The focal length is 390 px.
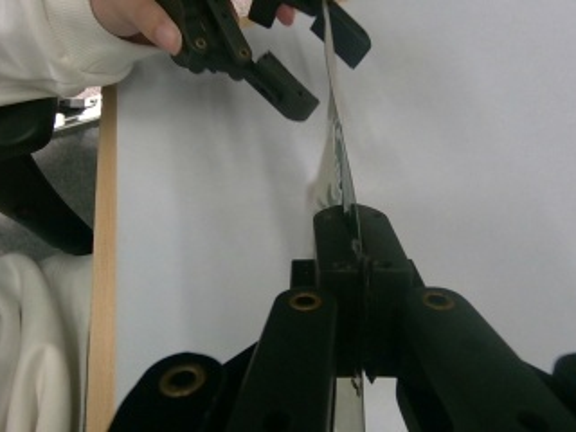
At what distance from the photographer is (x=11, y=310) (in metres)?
0.38

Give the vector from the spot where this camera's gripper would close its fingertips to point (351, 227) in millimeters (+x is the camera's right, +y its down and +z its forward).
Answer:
(0, -3, -12)

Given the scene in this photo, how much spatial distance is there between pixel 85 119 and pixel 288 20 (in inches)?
44.63

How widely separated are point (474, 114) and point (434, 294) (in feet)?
0.83

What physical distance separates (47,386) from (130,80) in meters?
0.27

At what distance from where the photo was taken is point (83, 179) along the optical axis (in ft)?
3.86

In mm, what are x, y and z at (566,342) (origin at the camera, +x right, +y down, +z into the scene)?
(161, 74, 215)

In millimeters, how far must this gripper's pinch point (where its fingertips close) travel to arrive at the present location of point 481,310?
165

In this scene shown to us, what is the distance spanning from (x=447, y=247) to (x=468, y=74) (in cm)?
14.3

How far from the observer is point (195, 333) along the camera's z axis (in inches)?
10.44

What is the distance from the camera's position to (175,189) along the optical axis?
1.017 ft

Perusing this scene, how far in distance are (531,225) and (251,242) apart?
0.618ft

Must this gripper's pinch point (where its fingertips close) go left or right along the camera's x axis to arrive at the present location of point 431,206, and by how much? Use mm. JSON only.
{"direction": "right", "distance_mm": 82}

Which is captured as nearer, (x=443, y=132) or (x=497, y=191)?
(x=497, y=191)

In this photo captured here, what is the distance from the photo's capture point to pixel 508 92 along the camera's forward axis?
282 mm

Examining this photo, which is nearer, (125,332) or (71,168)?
(125,332)

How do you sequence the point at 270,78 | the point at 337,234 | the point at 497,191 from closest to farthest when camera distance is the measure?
the point at 337,234 < the point at 270,78 < the point at 497,191

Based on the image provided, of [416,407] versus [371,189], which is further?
[371,189]

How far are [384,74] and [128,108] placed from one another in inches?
8.72

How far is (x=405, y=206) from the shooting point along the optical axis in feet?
0.87

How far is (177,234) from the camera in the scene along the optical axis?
0.968 feet

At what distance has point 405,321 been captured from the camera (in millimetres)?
70

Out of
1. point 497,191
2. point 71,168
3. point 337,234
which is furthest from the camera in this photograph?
point 71,168

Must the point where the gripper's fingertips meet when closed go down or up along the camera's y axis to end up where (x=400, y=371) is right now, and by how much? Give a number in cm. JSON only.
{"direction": "down", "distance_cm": 2.3}

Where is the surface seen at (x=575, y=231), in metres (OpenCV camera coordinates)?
(0.183, 0.010, 0.236)

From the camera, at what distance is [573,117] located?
264mm

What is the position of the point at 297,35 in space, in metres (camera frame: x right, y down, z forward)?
(0.009, -0.160, 0.344)
